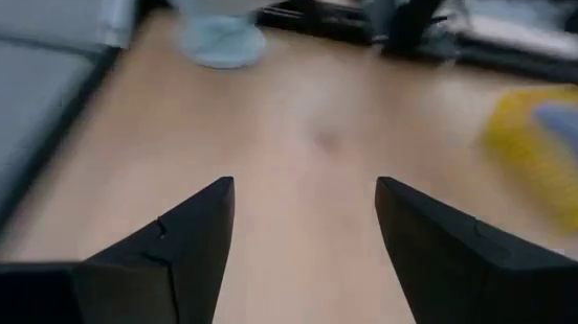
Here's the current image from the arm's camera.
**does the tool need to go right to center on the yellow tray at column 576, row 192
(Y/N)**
Y

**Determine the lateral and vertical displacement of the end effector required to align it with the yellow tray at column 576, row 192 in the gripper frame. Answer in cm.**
right: 26.3 centimeters / down: 10.1 centimeters

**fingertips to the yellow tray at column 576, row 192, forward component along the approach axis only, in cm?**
approximately 17.4 centimeters

